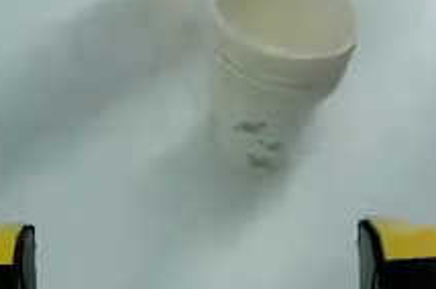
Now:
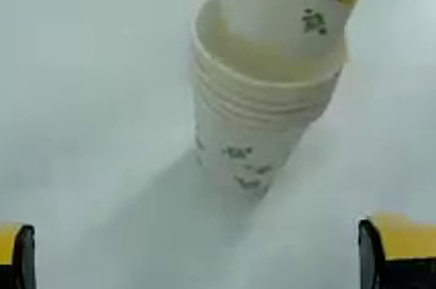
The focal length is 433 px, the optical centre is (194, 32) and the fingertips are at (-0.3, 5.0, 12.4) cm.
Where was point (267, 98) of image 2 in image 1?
[282, 71]
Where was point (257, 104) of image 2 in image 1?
[272, 78]
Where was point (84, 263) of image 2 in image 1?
[91, 242]
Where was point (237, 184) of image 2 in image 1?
[248, 161]
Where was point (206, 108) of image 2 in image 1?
[221, 83]
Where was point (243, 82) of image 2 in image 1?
[259, 55]
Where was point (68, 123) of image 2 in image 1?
[77, 102]
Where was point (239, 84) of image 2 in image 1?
[255, 57]
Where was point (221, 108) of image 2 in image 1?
[235, 82]
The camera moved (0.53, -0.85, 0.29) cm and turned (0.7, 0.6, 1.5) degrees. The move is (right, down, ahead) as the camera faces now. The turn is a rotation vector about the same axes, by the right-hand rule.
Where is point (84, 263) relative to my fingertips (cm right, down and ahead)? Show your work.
In image 1: (91, 242)
Lens distortion: too large to triangulate
Depth ≈ 20.7 cm
Right of the camera ≈ -6.0 cm
Down from the camera ≈ 12.7 cm
Offset = (right, down, depth) - fingertips = (-6.0, 12.7, 20.7) - (-0.3, 5.0, 12.4) = (-5.7, 7.7, 8.3) cm
Between the fingers? no
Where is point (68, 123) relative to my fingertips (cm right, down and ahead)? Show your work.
In image 1: (77, 102)
Lens distortion: too large to triangulate
Depth ≈ 28.1 cm
Right of the camera ≈ -8.5 cm
Down from the camera ≈ 6.2 cm
Offset = (right, down, depth) - fingertips = (-8.5, 6.2, 28.1) - (-0.3, 5.0, 12.4) = (-8.2, 1.2, 15.7) cm
Between the fingers? no
